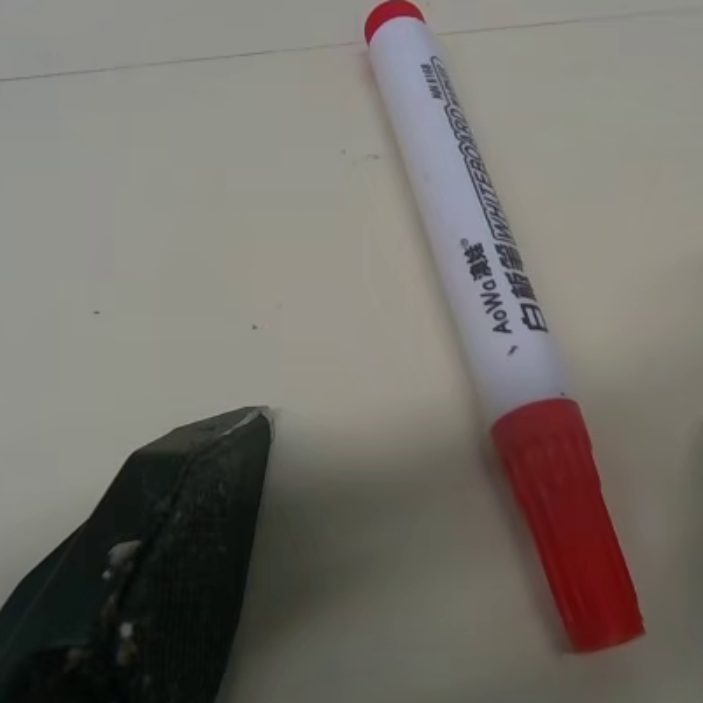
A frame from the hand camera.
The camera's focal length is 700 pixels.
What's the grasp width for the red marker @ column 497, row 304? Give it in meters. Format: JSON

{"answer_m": 0.013}

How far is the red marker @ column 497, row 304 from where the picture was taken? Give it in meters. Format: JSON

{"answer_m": 0.106}

